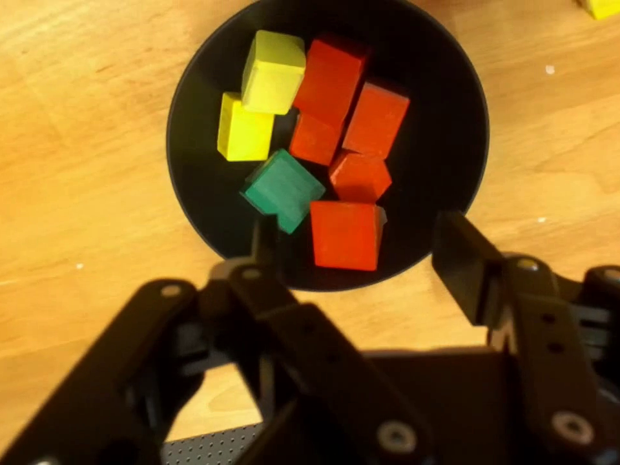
Which would the camera see as farther away: the spot at pixel [537, 414] or the spot at pixel [204, 35]? Answer: spot at pixel [204, 35]
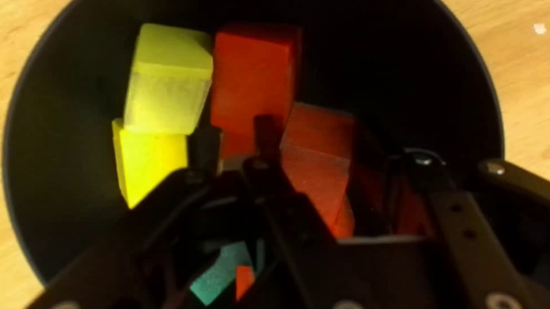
Which would the camera see as farther away: the spot at pixel [173, 218] or the spot at pixel [83, 176]? Answer: spot at pixel [83, 176]
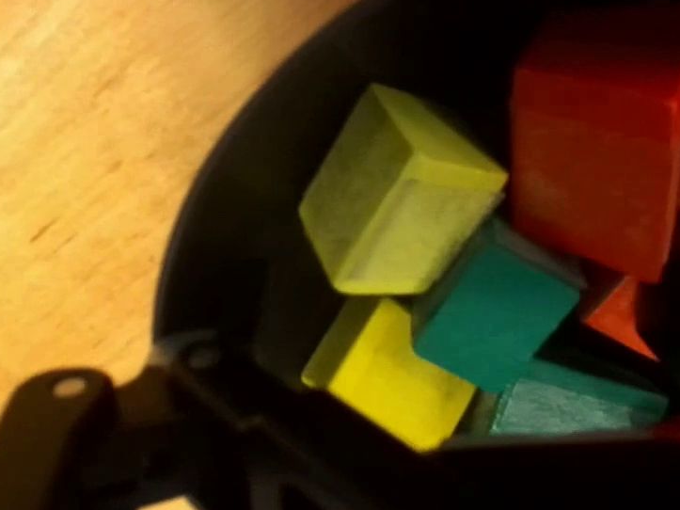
Which would the camera see as farther away: the spot at pixel [72, 332] or the spot at pixel [71, 86]? Answer: spot at pixel [72, 332]
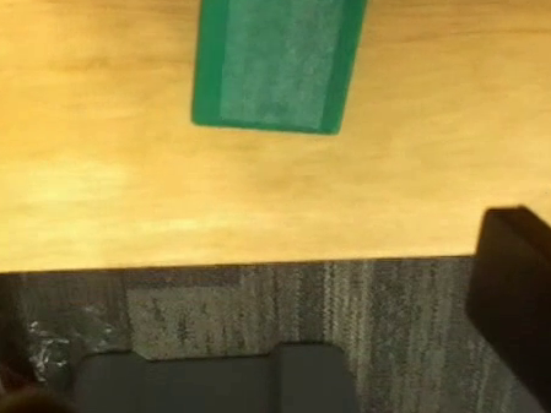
Which would the camera see as farther away: the spot at pixel [378, 306] or the spot at pixel [475, 180]? Answer: spot at pixel [378, 306]
